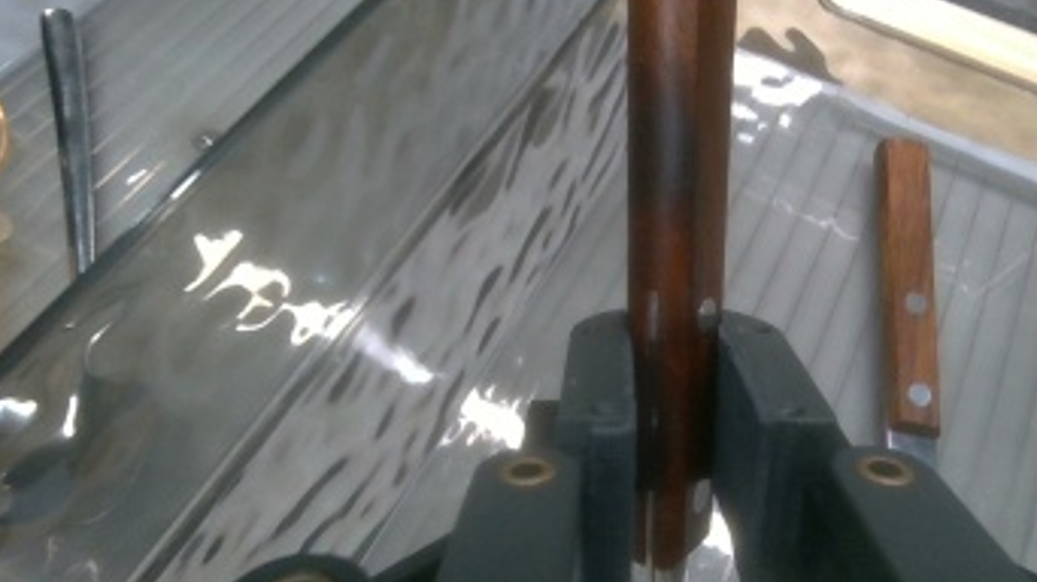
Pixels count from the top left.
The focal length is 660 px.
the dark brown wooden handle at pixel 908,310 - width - 0.015 meters
